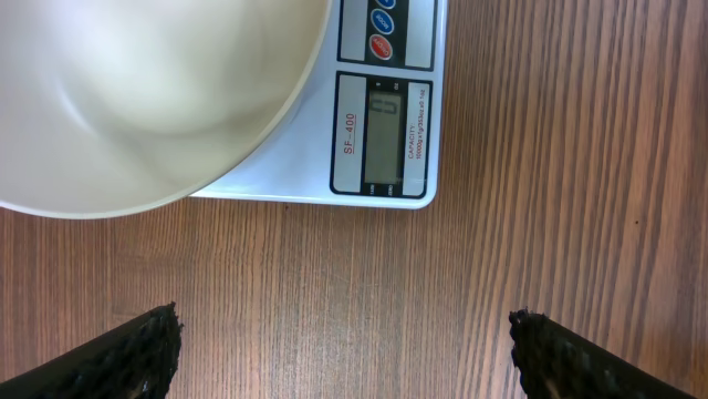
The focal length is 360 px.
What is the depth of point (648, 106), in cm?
22.5
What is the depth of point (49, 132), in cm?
15.4
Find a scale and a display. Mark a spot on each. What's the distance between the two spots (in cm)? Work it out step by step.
Scale: pixel (347, 154), depth ≈ 20.1 cm
Display: pixel (382, 173), depth ≈ 20.3 cm
Gap in the image plane ≈ 2.2 cm
Depth gap = 20.3 - 20.1 = 0.2 cm
Total distance = sqrt(gap in the image plane^2 + depth gap^2) = sqrt(2.2^2 + 0.2^2) = 2.2 cm
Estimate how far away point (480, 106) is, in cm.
22.2
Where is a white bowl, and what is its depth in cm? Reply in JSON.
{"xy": [151, 84], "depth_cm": 17.9}
